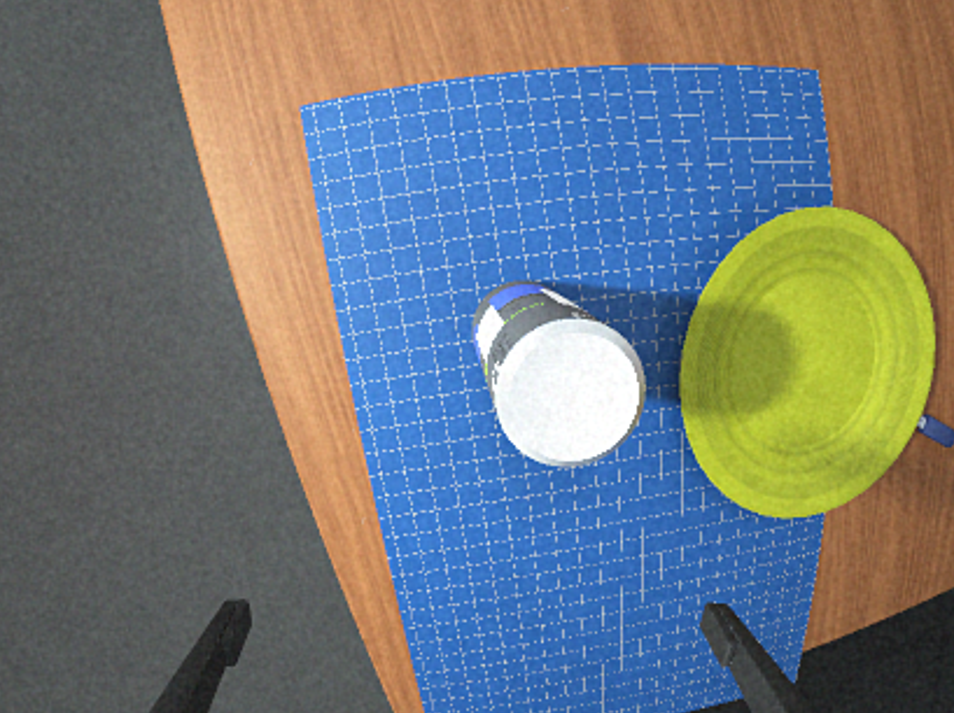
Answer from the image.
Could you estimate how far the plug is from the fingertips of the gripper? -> approx. 412 mm
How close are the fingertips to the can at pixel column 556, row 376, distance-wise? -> approx. 102 mm
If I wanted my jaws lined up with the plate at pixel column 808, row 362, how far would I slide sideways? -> 214 mm right
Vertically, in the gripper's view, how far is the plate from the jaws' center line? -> 3 mm up
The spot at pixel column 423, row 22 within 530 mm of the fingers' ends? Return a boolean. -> true
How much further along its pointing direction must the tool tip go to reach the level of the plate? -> approx. 226 mm
